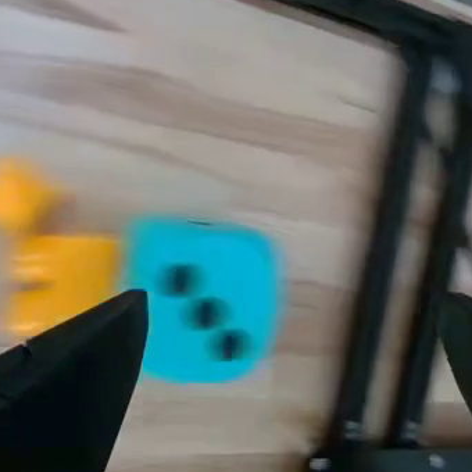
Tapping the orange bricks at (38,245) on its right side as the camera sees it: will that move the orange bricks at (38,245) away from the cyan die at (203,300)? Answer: yes
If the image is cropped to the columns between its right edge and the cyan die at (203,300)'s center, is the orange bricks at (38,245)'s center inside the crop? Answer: no
